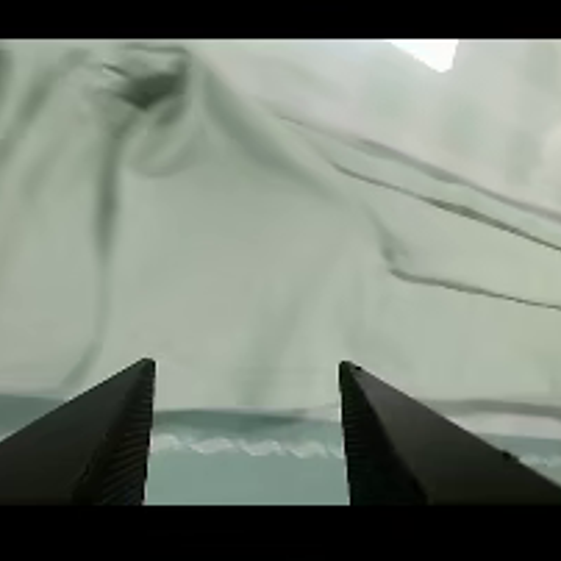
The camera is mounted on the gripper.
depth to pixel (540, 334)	21.4 inches
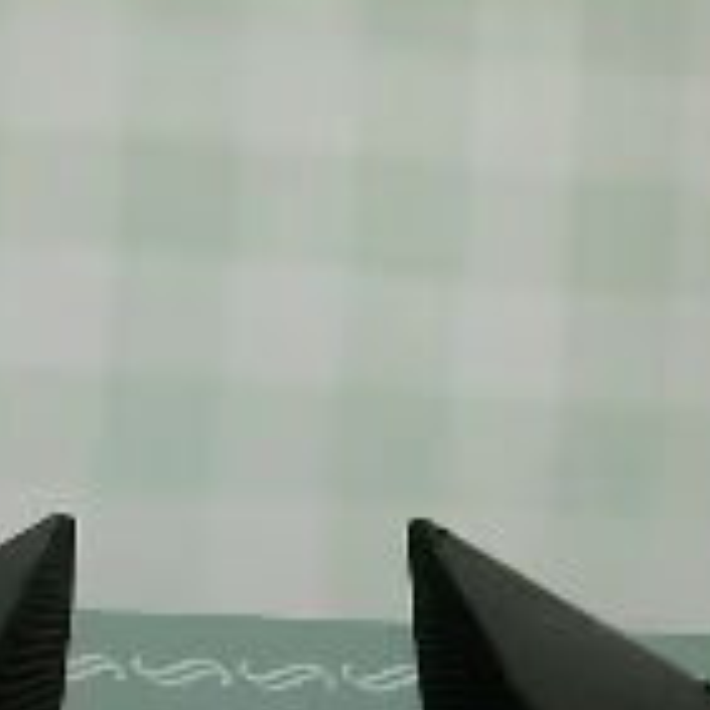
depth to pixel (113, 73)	15.5 inches
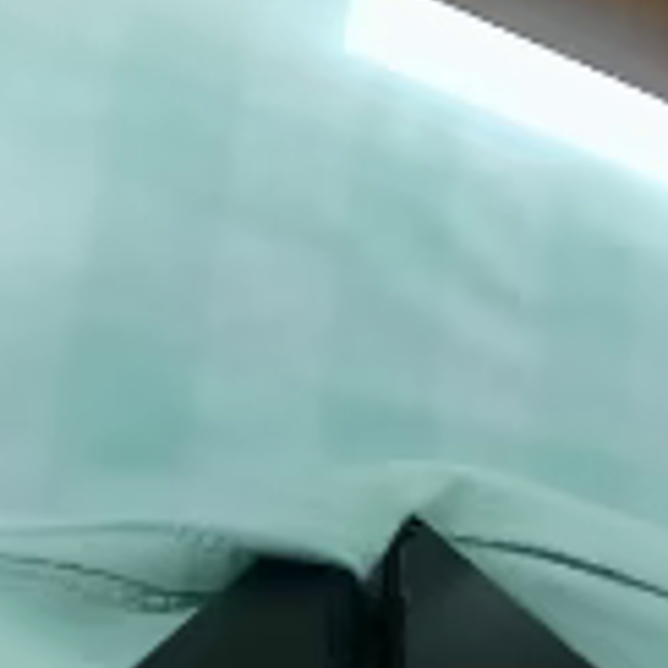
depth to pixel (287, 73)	15.9 inches
